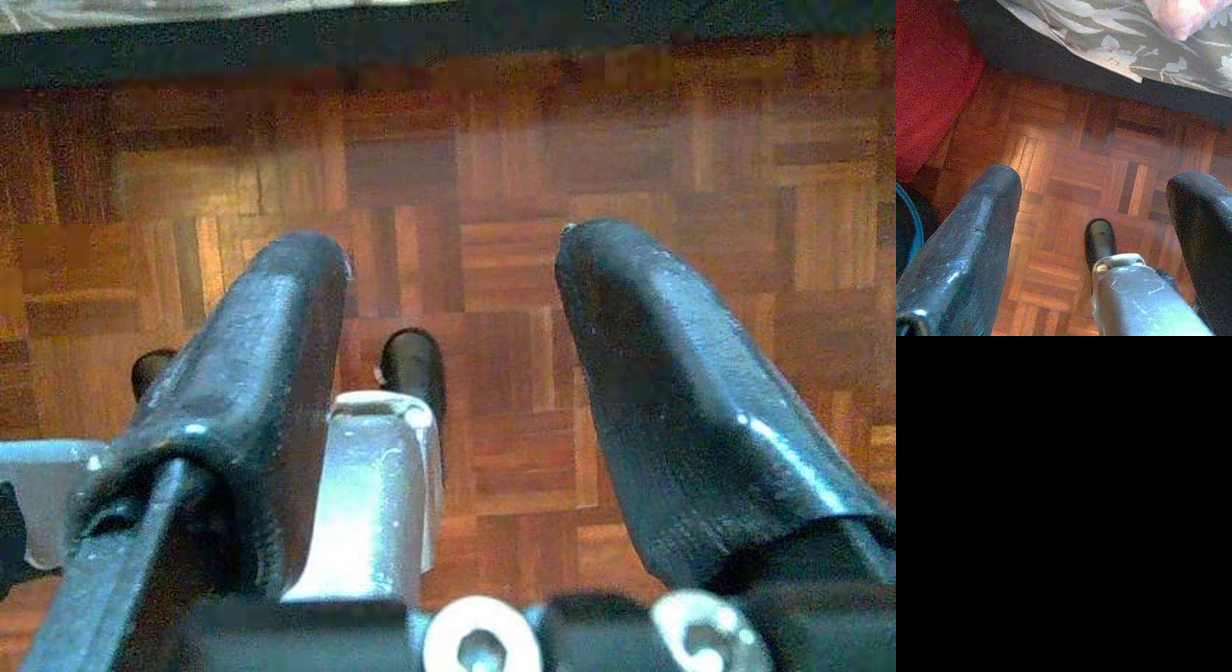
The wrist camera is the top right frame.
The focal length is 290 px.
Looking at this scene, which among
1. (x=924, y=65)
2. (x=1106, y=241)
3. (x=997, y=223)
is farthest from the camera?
(x=1106, y=241)

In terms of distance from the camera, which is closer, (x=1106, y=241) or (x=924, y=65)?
(x=924, y=65)

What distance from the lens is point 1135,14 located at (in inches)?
14.30

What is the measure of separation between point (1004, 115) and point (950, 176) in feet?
0.635

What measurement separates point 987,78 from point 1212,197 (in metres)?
0.685

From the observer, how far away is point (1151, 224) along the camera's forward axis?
0.667 metres

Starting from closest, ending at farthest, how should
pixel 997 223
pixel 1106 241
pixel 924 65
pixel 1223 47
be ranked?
1. pixel 997 223
2. pixel 1223 47
3. pixel 924 65
4. pixel 1106 241

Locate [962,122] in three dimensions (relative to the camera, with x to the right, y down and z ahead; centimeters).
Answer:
(-24.2, -10.9, 68.2)

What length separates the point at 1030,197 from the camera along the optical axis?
67.5 centimetres

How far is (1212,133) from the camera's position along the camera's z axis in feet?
2.217

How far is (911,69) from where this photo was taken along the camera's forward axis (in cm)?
48.8

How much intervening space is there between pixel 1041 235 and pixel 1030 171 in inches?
6.08

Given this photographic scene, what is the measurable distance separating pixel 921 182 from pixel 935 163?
0.054m

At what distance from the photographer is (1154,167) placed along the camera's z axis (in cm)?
67.6

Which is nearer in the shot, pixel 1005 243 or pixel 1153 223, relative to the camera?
pixel 1005 243

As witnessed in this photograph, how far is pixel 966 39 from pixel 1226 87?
0.490m

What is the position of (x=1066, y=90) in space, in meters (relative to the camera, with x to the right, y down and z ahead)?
(0.006, -0.187, 0.684)

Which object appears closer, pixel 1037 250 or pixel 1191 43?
pixel 1191 43

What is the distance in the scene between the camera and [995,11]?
442 millimetres

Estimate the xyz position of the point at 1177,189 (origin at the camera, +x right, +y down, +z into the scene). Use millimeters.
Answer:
(39, 7, 95)

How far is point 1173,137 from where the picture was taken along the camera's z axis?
26.68 inches

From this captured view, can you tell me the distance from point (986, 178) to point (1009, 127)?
0.614 metres

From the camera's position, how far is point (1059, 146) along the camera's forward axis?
2.233ft
